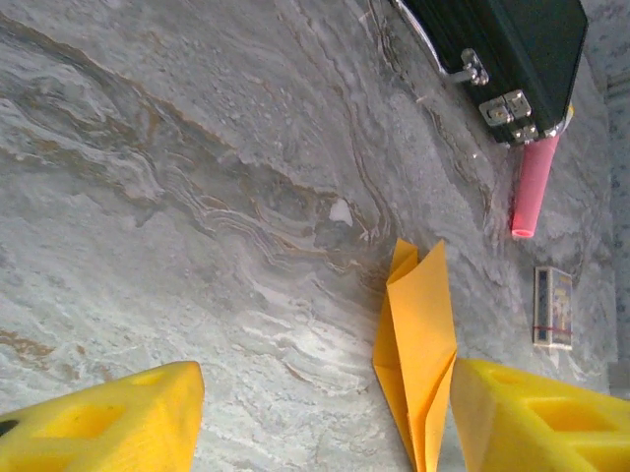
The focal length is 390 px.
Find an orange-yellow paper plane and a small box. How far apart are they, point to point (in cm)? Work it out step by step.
Orange-yellow paper plane: pixel (414, 344), depth: about 27.9 cm
Small box: pixel (554, 284), depth: about 43.7 cm
Difference in the image plane: about 20.1 cm
Depth difference = 43.7 - 27.9 = 15.8 cm
Total distance = sqrt(difference in the image plane^2 + depth difference^2) = sqrt(20.1^2 + 15.8^2) = 25.6 cm
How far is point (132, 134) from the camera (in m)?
0.195
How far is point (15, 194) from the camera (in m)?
0.164
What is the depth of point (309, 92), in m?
0.268
